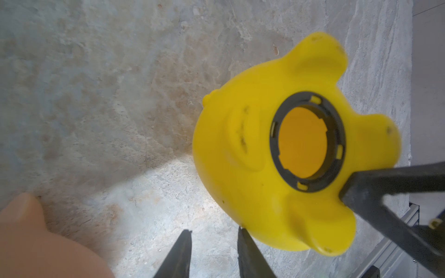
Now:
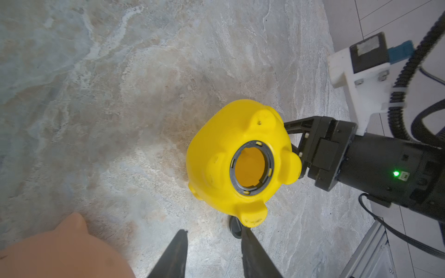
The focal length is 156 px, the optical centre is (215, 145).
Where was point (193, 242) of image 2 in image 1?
[197, 230]
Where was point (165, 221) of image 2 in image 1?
[160, 204]
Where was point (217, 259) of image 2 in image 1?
[226, 249]
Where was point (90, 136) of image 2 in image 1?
[38, 79]
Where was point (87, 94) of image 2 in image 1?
[23, 4]
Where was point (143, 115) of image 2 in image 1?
[123, 50]
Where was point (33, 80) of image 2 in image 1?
out of view
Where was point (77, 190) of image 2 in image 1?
[30, 160]
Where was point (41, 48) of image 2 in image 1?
out of view
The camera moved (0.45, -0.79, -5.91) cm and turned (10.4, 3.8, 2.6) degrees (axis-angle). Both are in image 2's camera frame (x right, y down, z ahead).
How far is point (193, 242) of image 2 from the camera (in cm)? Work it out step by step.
In image 1: (197, 230)
Lens distortion: small, but non-square pixels can throw off triangulation
Depth ≈ 19.5 cm
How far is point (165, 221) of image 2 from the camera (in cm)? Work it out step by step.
In image 1: (160, 204)
Lens distortion: small, but non-square pixels can throw off triangulation
Depth ≈ 18.1 cm
